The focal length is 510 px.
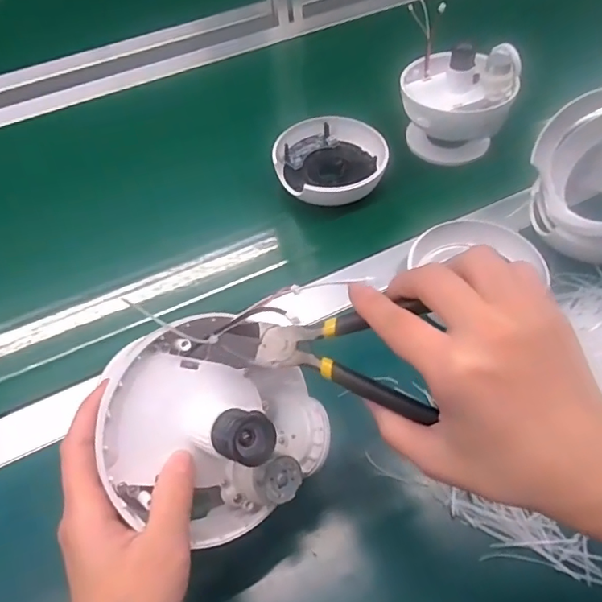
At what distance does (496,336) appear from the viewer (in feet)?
0.65

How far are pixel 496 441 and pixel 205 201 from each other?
950 millimetres

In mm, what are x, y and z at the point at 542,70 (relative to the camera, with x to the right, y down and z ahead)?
(391, -374, 816)

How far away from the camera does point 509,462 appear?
7.79 inches

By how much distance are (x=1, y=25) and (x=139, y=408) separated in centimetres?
204.6

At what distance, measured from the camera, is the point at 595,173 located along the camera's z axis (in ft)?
1.73

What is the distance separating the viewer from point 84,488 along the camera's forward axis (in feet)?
0.78

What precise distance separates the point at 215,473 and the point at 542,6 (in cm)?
84.3

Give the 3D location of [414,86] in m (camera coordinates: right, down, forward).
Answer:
(0.119, -0.226, 0.529)

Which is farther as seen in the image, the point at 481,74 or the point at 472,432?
the point at 481,74

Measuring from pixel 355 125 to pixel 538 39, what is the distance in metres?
0.45

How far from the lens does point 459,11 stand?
81.8 cm

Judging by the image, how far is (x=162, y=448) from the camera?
10.23 inches

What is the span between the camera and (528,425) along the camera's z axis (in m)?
0.19

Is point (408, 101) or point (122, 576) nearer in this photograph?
point (122, 576)

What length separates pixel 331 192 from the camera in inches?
19.95

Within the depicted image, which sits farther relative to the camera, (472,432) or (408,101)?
(408,101)

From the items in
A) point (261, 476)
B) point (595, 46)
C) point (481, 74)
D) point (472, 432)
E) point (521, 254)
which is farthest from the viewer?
point (595, 46)

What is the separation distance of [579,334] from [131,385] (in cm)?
36.3

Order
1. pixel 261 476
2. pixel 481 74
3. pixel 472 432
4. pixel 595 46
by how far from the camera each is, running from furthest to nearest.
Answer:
pixel 595 46
pixel 481 74
pixel 261 476
pixel 472 432

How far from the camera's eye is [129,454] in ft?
0.81

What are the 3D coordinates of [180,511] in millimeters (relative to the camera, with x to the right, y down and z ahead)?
(-57, 98, 239)
